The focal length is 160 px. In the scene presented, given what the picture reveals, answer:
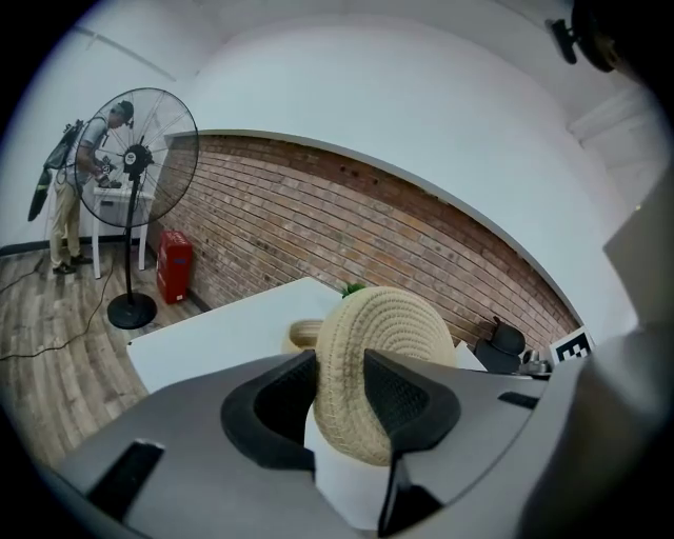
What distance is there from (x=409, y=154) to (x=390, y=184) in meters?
0.18

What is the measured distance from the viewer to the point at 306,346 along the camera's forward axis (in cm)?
36.2

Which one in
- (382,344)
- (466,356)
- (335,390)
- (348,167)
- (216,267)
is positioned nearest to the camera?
(335,390)

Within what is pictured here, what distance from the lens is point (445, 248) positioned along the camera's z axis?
0.74 meters

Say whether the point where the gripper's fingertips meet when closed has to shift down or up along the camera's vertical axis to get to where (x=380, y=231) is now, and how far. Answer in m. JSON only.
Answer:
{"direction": "up", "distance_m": 0.258}

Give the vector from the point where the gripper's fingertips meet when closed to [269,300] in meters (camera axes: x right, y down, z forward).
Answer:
(-0.241, 0.047, 0.392)

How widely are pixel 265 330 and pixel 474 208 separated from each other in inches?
36.94

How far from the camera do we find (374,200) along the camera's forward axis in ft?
2.55

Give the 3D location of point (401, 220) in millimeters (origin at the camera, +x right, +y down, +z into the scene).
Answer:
(323, -257, 765)

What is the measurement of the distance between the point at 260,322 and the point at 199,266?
1194mm

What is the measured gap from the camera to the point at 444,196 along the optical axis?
0.63 m

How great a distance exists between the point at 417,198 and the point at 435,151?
250 mm

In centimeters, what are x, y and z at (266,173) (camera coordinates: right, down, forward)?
(-45.6, -62.1, 86.8)

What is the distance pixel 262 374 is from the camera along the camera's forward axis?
0.208 ft

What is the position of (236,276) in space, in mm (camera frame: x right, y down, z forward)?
(-719, 41, 1006)

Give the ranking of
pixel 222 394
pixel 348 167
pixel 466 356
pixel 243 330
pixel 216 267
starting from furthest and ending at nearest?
pixel 216 267, pixel 348 167, pixel 466 356, pixel 243 330, pixel 222 394

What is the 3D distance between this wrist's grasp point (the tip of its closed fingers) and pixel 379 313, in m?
0.03

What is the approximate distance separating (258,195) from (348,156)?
1.962 feet

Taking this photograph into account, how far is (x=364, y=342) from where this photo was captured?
11.0 centimetres

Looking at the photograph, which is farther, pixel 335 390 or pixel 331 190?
pixel 331 190

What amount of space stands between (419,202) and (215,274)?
145.7 centimetres

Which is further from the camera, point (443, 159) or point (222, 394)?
point (443, 159)

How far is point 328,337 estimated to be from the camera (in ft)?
0.34

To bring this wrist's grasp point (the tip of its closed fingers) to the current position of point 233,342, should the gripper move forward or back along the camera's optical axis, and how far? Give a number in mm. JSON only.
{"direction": "forward", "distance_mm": 178}

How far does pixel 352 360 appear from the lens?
3.95 inches

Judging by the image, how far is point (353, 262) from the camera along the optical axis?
841 millimetres

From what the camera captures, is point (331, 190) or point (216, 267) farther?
point (216, 267)
